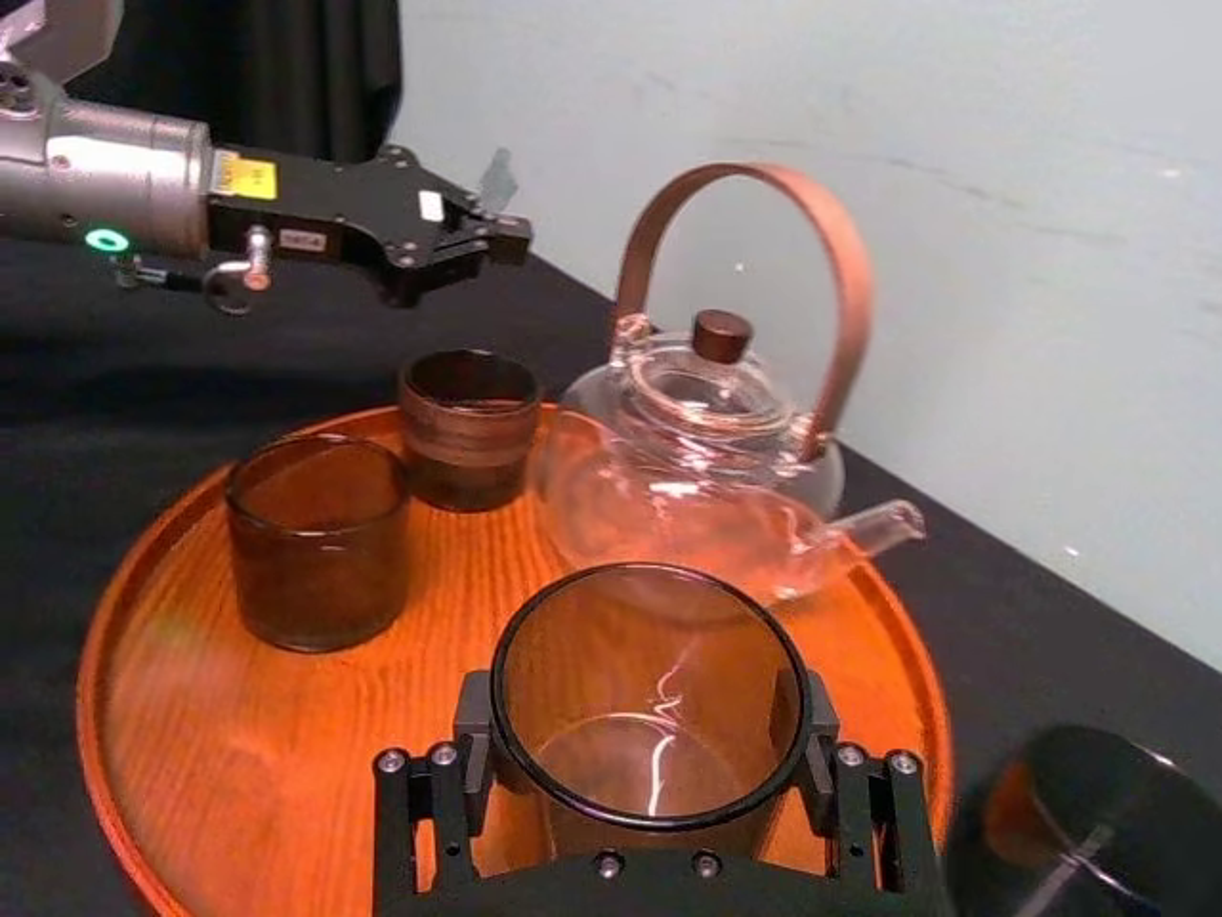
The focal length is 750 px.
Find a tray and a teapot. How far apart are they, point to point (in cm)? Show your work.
Tray: pixel (231, 746), depth ~ 25.1 cm
Teapot: pixel (676, 457), depth ~ 31.8 cm
Offset in the image plane ~ 18.3 cm
Depth offset = 31.8 - 25.1 = 6.7 cm
Straight-line distance = sqrt(offset in the image plane**2 + depth offset**2) = sqrt(18.3**2 + 6.7**2) = 19.5 cm
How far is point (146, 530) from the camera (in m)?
0.34
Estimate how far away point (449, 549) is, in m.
0.36
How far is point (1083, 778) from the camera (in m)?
0.26
